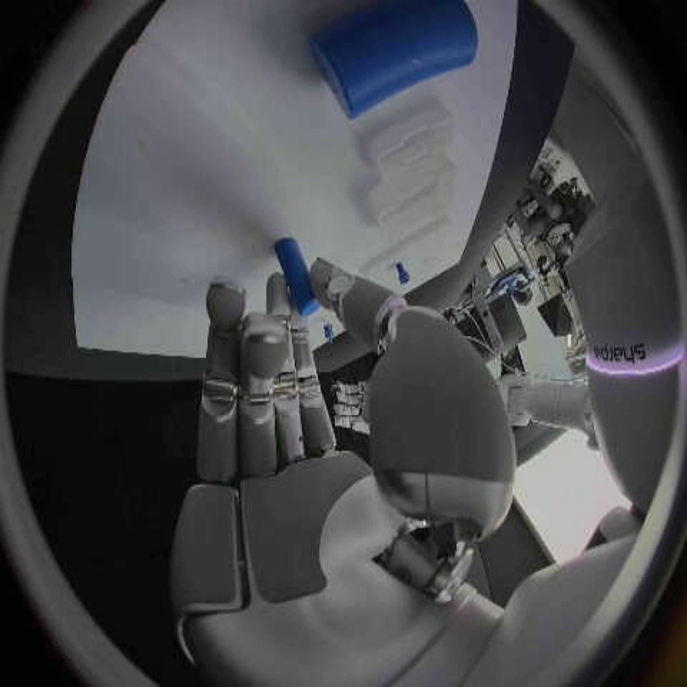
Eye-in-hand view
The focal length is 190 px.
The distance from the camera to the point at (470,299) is 109.7 centimeters.
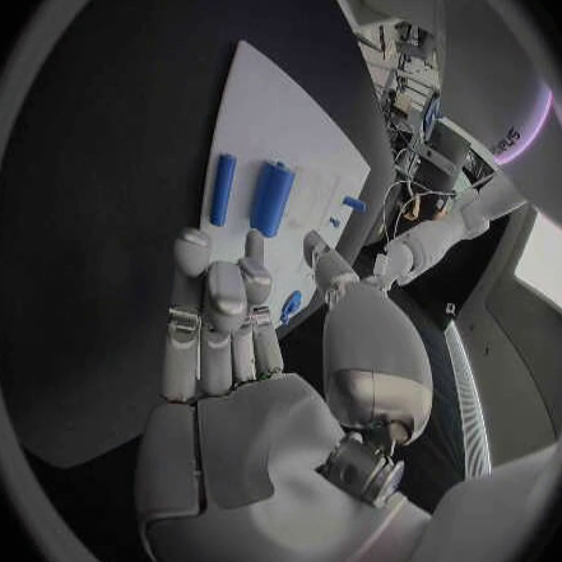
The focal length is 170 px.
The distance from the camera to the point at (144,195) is 10.3 centimeters.
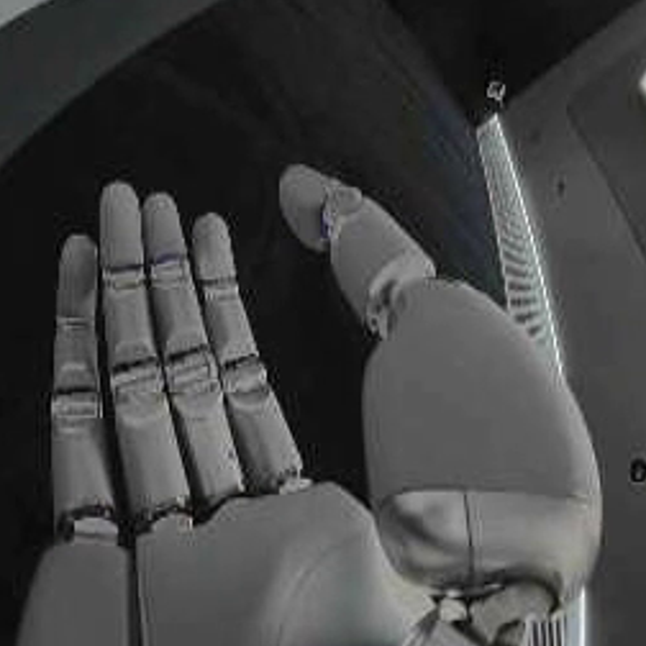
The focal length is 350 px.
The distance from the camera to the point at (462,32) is 221.5 centimeters.
